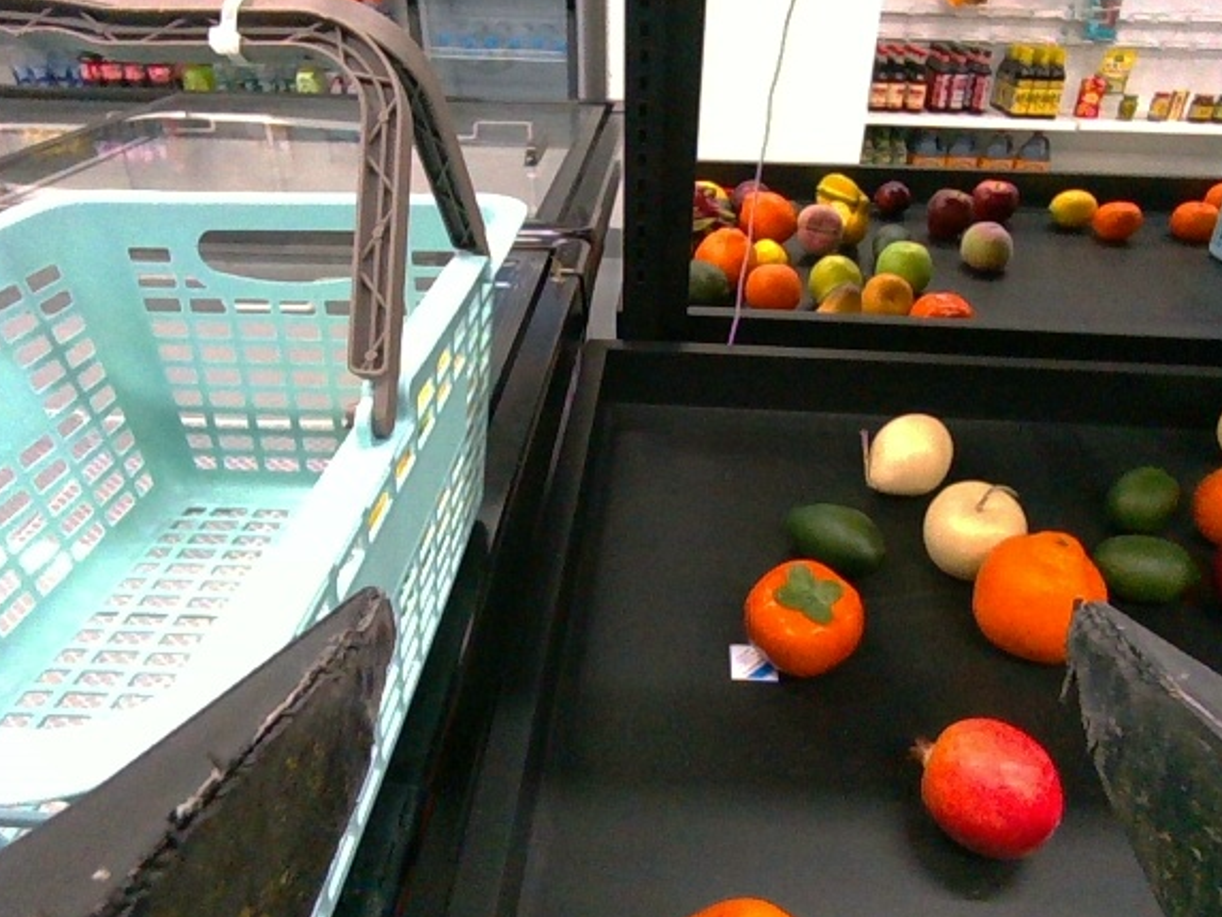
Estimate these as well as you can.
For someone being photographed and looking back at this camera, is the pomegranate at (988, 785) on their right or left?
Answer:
Left.
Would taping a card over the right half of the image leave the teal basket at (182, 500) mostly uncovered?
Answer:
Yes.
